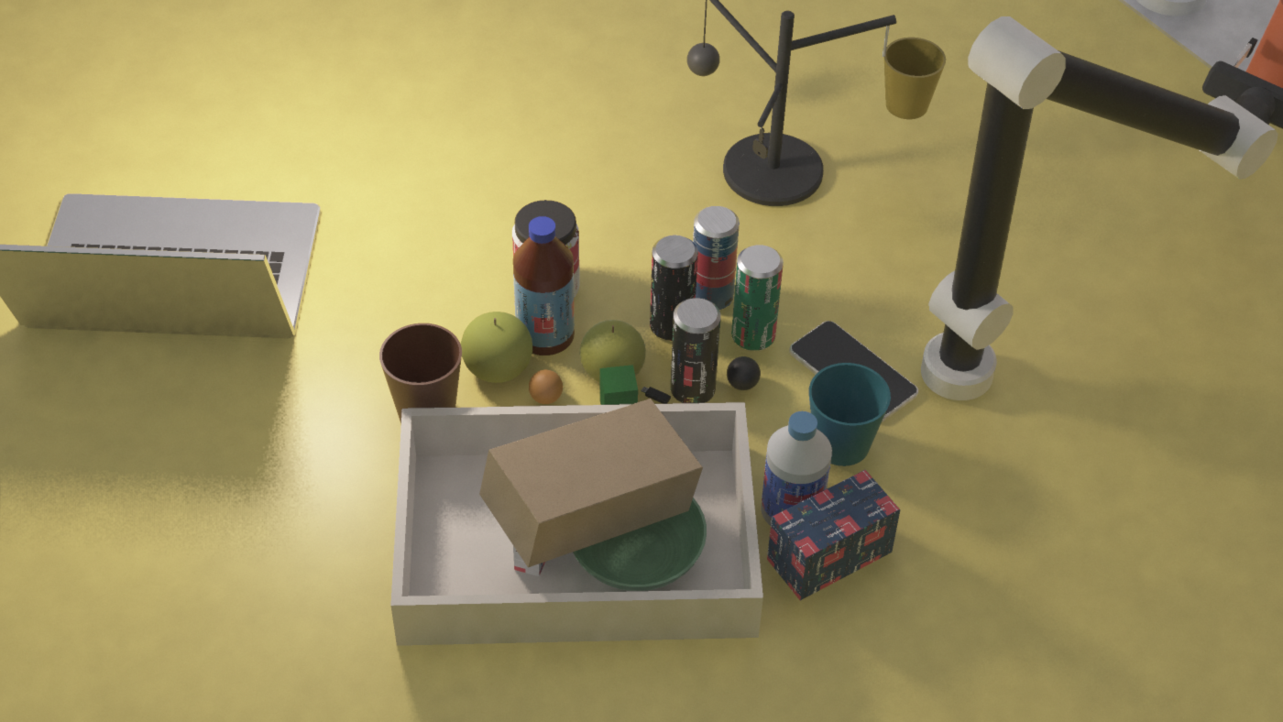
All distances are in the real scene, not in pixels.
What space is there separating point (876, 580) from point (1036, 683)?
0.658 ft

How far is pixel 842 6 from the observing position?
2720 mm

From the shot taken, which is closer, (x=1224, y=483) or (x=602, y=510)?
(x=602, y=510)

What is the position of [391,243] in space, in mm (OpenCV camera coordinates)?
(-311, -147, 2399)

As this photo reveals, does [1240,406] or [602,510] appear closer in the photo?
[602,510]

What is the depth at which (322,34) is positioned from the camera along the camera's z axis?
2661 millimetres

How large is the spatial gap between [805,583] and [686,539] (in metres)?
0.141

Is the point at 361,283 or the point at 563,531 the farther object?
the point at 361,283

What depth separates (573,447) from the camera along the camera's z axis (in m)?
2.006

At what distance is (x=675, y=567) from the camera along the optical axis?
81.41 inches

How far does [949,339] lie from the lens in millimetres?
2204

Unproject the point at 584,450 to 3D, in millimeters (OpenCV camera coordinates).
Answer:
(-60, 93, 2006)

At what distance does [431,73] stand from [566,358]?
547 mm

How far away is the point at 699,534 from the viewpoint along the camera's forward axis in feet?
6.794

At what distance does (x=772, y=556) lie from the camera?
2.077 m

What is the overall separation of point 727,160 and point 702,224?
0.886ft

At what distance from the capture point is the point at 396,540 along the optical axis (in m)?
2.010
